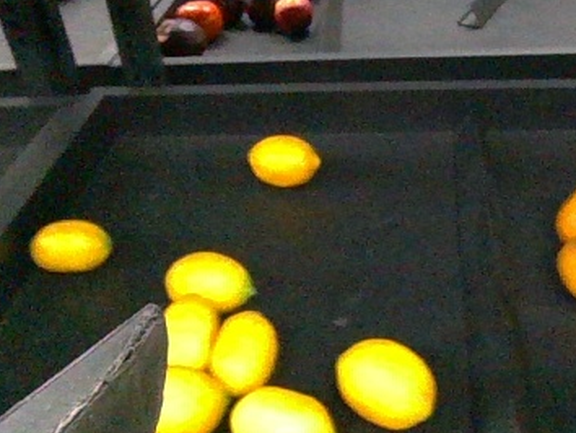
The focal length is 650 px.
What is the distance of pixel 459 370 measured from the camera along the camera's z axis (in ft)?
1.874

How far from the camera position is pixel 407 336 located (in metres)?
0.611

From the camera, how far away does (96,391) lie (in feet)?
0.273

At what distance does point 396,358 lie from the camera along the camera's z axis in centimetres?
52.4

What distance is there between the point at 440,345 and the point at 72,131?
56.7 cm

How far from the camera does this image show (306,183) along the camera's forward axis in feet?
2.774

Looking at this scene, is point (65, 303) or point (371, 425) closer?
point (371, 425)

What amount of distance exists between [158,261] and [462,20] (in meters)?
0.839

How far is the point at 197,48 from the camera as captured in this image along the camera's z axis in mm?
1191

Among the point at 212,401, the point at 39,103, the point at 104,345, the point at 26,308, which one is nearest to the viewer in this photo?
the point at 104,345

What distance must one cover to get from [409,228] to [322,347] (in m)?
0.199

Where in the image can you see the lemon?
(386, 383)

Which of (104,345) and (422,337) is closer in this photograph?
(104,345)

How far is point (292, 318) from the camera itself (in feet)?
2.149

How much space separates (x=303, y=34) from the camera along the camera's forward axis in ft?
4.122

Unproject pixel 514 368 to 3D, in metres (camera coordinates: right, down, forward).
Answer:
(0.181, 0.122, 0.503)

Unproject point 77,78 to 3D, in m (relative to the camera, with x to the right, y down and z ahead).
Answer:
(-0.317, -0.211, 1.031)

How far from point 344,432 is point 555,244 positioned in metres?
0.331
